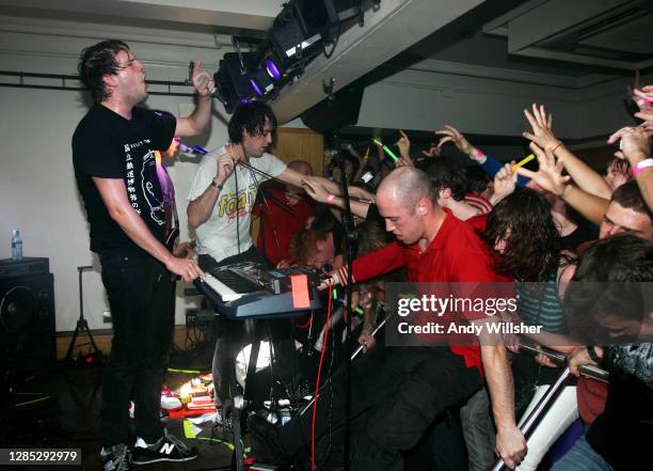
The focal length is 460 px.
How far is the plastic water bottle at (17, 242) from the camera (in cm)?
450.4
